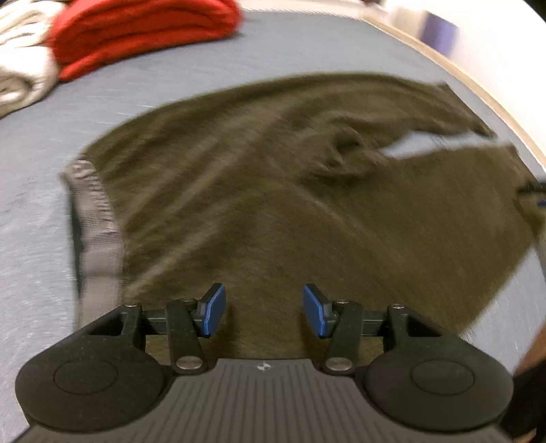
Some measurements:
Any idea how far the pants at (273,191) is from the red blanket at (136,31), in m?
0.670 m

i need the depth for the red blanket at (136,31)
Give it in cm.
47.9 cm

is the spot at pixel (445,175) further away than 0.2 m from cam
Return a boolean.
true

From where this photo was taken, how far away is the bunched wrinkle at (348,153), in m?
0.281 m

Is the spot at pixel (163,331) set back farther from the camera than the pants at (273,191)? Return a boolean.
false

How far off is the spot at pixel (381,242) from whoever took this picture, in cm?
23.5 cm

